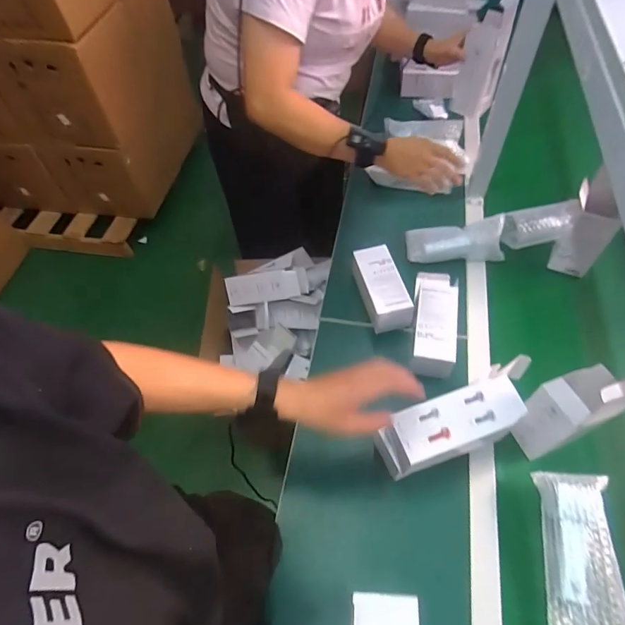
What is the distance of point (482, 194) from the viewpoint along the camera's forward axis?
1.047 meters

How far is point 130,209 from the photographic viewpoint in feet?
6.243

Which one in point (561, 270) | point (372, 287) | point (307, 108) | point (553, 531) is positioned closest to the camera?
point (553, 531)

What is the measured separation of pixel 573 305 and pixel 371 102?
0.972 m

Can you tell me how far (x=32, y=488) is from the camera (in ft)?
0.764

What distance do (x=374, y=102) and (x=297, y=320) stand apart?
0.859 m

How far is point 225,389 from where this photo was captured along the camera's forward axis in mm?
445

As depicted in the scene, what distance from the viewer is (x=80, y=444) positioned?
26.5cm

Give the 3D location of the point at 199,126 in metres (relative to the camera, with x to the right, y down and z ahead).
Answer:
(-0.459, -0.763, 1.715)

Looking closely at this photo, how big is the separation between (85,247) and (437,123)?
166.5cm

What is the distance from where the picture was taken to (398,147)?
0.759 m

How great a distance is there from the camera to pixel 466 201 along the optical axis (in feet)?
3.312

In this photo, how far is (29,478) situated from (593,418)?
0.596m

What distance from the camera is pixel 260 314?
3.399ft

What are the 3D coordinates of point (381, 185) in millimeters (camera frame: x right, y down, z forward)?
(181, -328, 1050)

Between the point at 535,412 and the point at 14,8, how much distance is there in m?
1.816

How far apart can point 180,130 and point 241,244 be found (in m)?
0.900

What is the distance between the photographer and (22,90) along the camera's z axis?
150.5 centimetres

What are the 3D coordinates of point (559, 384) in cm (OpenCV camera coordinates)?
(34.1, 9.9, 54.4)

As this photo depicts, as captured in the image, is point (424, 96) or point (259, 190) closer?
point (259, 190)

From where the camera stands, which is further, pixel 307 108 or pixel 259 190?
pixel 259 190

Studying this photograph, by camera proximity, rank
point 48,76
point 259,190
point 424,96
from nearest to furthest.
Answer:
point 259,190 → point 424,96 → point 48,76
